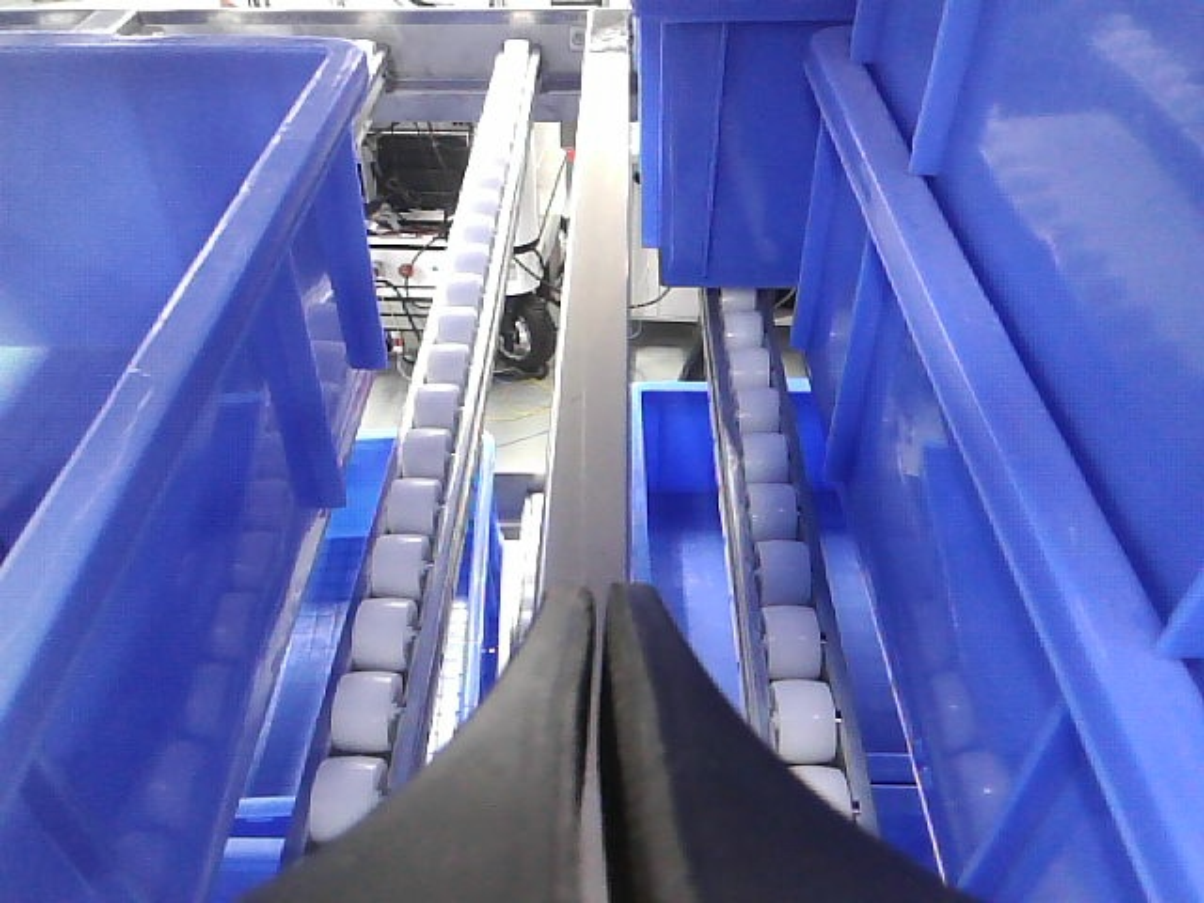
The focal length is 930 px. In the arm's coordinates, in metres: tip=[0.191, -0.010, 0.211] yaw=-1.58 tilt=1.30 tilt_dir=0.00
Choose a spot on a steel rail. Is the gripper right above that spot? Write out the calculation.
Steel rail: at (593, 339)
Where the gripper would land: (595, 865)
Offset right in the image ~ 0.000 m
Offset up in the image ~ 0.351 m
Image right, in the arm's axes = (cos(yaw), sin(yaw)) = (cos(-1.58), sin(-1.58)) = (-0.009, -1.000)
Image up, in the arm's axes = (-sin(yaw), cos(yaw)) = (1.000, -0.009)
Move = offset right * image right + offset up * image up = 0.000 * (-0.009, -1.000) + 0.351 * (1.000, -0.009) = (0.351, -0.003) m
Goal = tip + move = (0.191, -0.010) + (0.351, -0.003) = (0.542, -0.013) m
Length of the move = sqrt(0.351**2 + (-0.003)**2) = 0.351 m
Lined up (within 0.02 m)? 0.351 >= 0.02, so no
